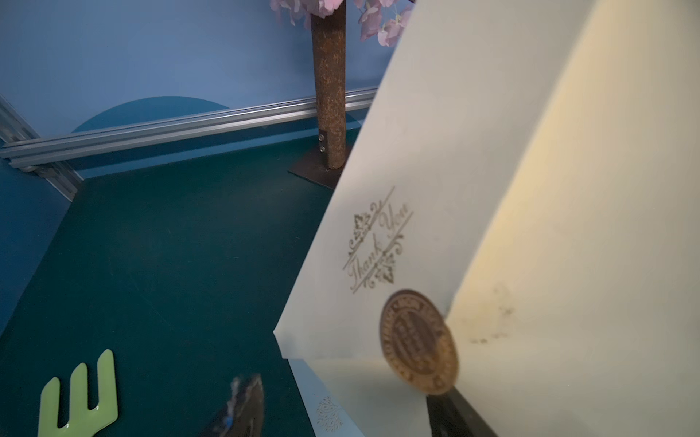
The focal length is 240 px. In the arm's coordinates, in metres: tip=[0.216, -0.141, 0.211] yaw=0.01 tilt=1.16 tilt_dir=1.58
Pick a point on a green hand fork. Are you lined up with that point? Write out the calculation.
Green hand fork: pixel (86, 421)
Going straight down, the gripper lands at: (346, 425)
Gap right in the image ≈ -0.274 m
Gap up in the image ≈ 0.004 m
Image right, in the arm's axes = (cos(yaw), sin(yaw)) = (cos(0.01), sin(0.01)) = (1.000, 0.010)
Image up, in the arm's axes = (-sin(yaw), cos(yaw)) = (-0.010, 1.000)
Move = gap right · image right + gap up · image up = -0.274 · (1.000, 0.010) + 0.004 · (-0.010, 1.000) = (-0.274, 0.001) m
Goal = tip + move = (0.216, -0.141) + (-0.274, 0.001) = (-0.058, -0.140) m
Distance to move = √((-0.274)² + 0.001²) = 0.274 m
Lined up (within 0.02 m)? 0.274 ≥ 0.02, so no
